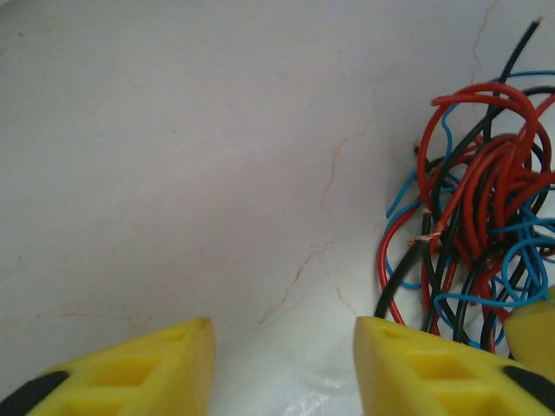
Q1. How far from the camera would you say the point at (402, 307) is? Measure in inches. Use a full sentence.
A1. The camera sees the point at (402, 307) at a depth of 6.1 in.

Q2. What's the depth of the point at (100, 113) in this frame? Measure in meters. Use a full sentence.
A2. The range from the camera to the point at (100, 113) is 0.120 m.

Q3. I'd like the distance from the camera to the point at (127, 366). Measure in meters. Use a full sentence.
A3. The point at (127, 366) is at a depth of 0.072 m.

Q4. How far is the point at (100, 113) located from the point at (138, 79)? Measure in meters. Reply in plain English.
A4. Straight-line distance, the point at (100, 113) to the point at (138, 79): 0.020 m.

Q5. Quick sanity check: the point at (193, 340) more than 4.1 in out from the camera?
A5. No.

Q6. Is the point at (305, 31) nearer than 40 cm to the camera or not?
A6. Yes.

